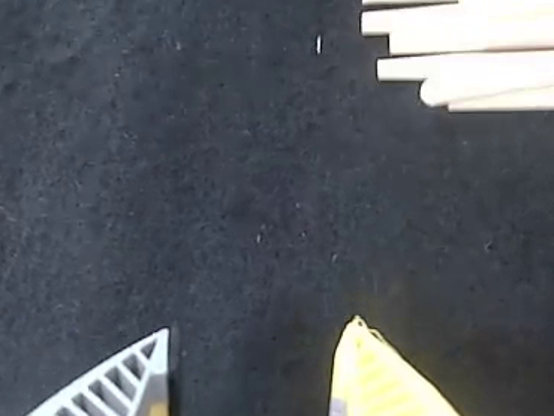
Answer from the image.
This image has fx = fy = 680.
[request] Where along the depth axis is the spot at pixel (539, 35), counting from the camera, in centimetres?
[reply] 16.0
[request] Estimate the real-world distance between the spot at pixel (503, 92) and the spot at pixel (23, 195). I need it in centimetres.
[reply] 11.7
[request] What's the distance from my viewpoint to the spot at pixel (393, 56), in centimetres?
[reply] 16.7
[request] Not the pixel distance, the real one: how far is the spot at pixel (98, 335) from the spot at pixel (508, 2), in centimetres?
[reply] 12.0
